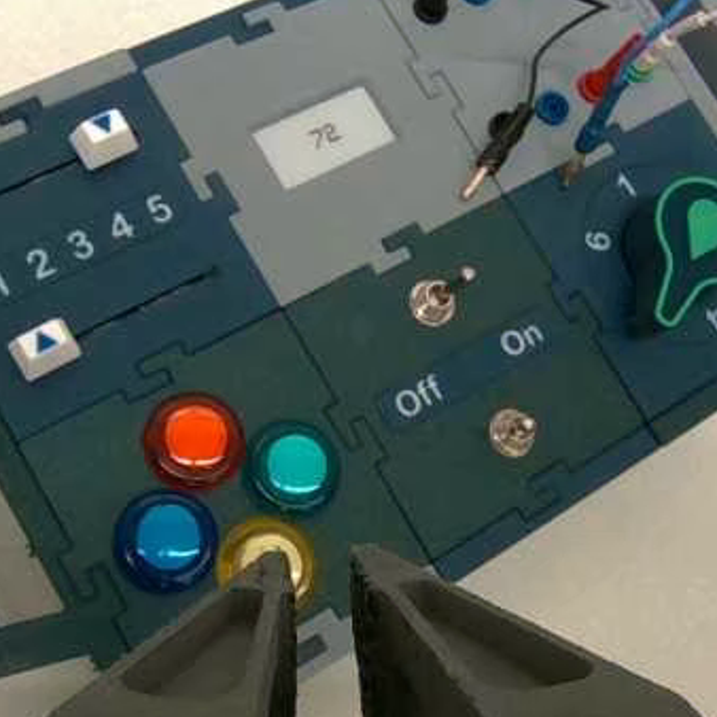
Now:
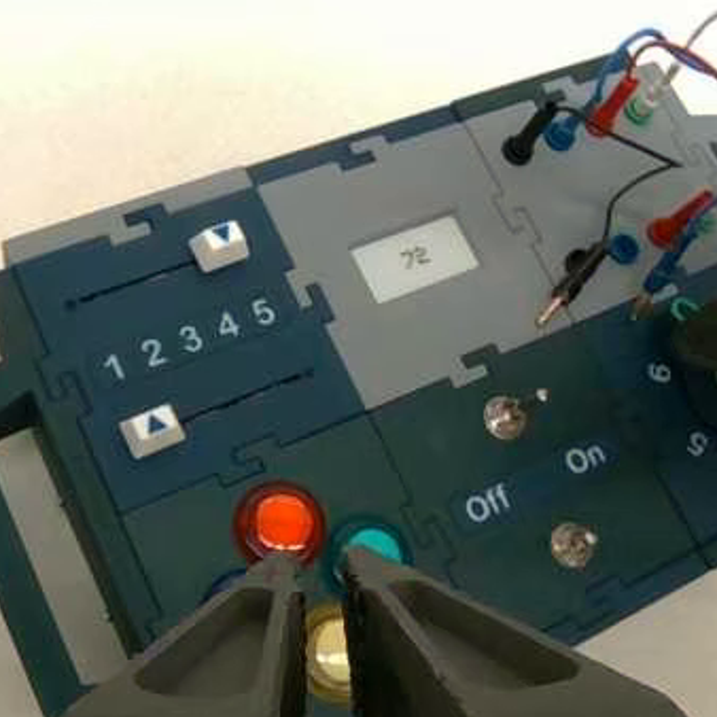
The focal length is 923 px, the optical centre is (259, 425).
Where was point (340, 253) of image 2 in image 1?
[240, 137]
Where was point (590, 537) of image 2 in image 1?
[530, 423]
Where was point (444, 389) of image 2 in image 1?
[365, 277]
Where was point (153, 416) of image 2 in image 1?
[41, 333]
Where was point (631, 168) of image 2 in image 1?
[555, 17]
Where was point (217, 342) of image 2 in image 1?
[110, 246]
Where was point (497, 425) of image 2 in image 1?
[424, 311]
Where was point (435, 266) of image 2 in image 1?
[347, 143]
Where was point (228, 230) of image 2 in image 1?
[109, 119]
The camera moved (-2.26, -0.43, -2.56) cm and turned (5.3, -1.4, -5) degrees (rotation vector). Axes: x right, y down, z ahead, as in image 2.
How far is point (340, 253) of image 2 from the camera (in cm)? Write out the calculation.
In image 1: (240, 137)
Lens distortion: small
With the camera's turn undone = (240, 137) rotated by (-5.3, 1.4, 5) degrees = (284, 229)
Shift in x = 284 - 340 = -56 px
Pixels from centre = 284 - 259 = 25 px
Depth = (focal length * move right - pixels from centre * move ahead) / shift = (923 * (-2.26) - 25 * (-2.56)) / (-56) = (-2085.98 - (-64)) / (-56) = -2021.98 / (-56) = 36.1 cm
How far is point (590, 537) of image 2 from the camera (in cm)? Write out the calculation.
In image 1: (530, 423)
Lens distortion: small
With the camera's turn undone = (530, 423) rotated by (-5.3, 1.4, 5) degrees = (552, 534)
Shift in x = 552 - 590 = -38 px
Pixels from centre = 552 - 259 = 293 px
Depth = (focal length * move right - pixels from centre * move ahead) / shift = (923 * (-2.26) - 293 * (-2.56)) / (-38) = (-2085.98 - (-750.08)) / (-38) = -1335.9 / (-38) = 35.2 cm
